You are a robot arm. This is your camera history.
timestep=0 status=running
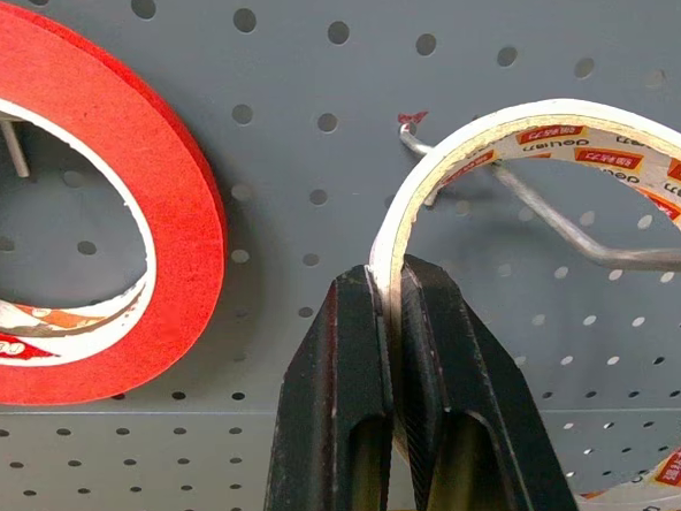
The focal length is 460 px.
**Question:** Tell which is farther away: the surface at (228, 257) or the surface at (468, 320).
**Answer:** The surface at (228, 257).

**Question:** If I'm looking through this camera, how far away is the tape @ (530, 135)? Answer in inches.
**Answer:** 4.3in.

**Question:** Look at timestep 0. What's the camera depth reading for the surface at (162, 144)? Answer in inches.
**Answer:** 4.4in.

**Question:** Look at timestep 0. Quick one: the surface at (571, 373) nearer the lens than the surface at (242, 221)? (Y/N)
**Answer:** N.

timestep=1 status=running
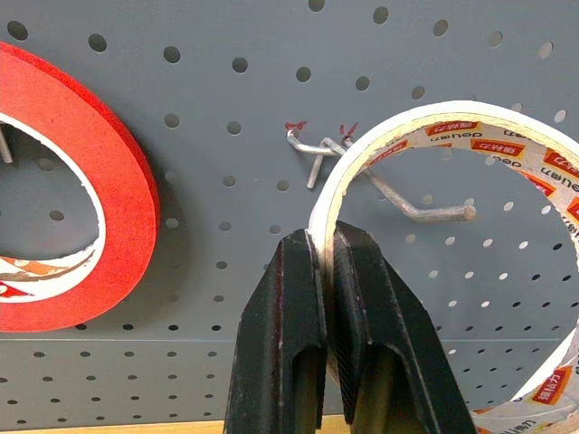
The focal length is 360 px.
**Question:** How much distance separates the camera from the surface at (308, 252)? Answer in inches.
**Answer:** 3.1in.

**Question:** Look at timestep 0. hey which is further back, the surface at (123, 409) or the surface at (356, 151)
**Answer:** The surface at (123, 409).

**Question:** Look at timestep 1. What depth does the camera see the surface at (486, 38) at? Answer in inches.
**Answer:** 5.3in.

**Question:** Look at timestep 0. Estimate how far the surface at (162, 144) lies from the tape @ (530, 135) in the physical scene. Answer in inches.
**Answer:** 3.5in.

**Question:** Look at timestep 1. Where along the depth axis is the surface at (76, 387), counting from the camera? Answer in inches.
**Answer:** 8.8in.

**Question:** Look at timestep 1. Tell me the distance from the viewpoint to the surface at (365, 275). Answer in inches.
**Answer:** 2.8in.

